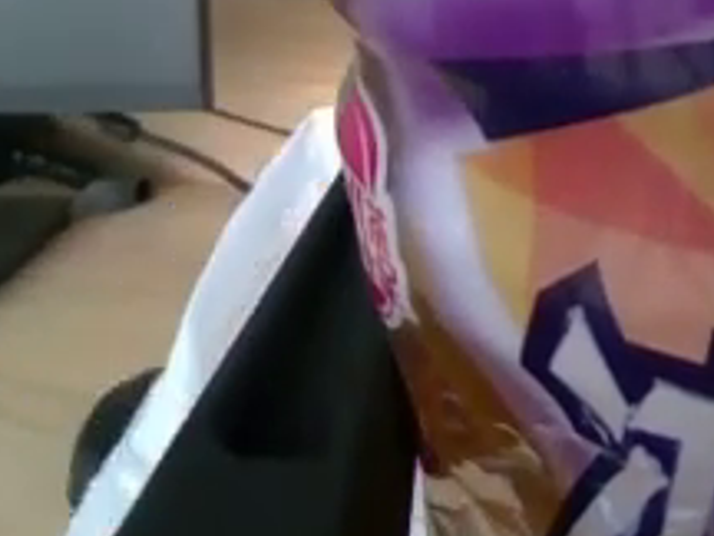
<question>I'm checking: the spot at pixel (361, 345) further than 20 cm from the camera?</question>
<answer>no</answer>
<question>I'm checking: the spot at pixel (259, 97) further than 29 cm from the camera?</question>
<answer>yes</answer>
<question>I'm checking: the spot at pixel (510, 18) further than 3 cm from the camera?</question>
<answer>yes</answer>
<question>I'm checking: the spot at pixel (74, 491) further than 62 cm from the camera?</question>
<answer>no</answer>
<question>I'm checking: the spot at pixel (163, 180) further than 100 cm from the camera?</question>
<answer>no</answer>
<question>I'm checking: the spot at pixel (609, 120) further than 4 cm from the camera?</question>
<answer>yes</answer>
